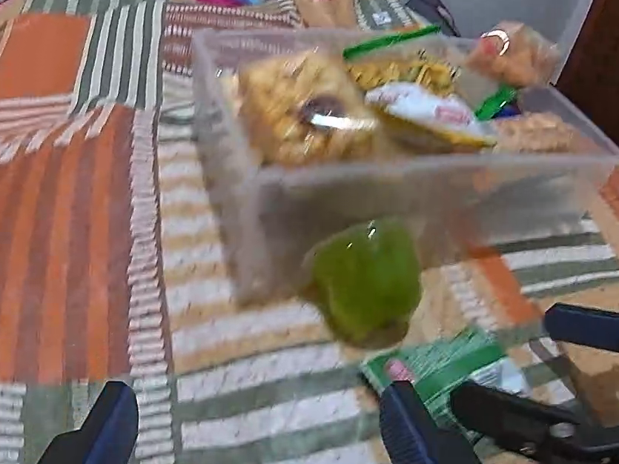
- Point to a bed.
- (23, 237)
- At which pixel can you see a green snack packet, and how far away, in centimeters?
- (452, 368), 17.4 cm
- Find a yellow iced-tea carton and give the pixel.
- I can't tell, because I don't see any yellow iced-tea carton.
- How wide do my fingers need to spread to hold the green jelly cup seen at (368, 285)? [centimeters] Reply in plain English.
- The true width of the green jelly cup seen at (368, 285) is 4.8 cm.
